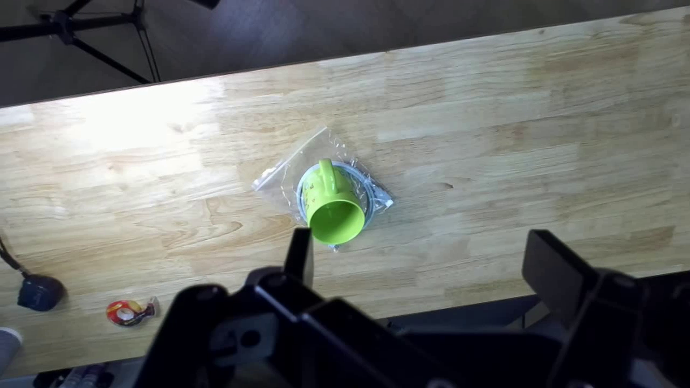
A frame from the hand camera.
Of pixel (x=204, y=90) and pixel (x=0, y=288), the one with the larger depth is pixel (x=0, y=288).
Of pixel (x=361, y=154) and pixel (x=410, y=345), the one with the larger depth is pixel (x=361, y=154).
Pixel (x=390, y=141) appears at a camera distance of 64.1 centimeters.
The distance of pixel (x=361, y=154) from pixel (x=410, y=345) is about 57.6 centimeters.
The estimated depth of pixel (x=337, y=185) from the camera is 58.6 centimeters.
